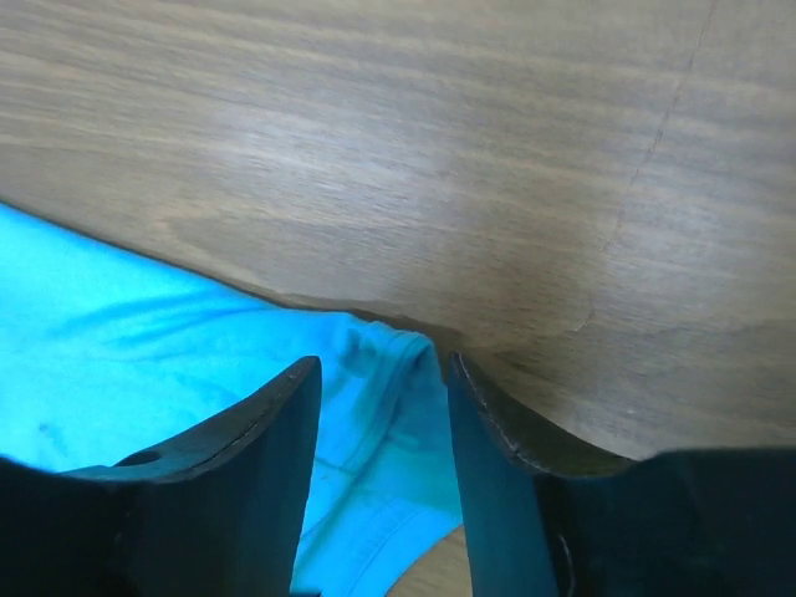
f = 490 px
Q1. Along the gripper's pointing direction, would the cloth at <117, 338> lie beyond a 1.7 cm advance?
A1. yes

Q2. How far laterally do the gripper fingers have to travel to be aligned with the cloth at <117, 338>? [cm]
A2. 11.1 cm to the left

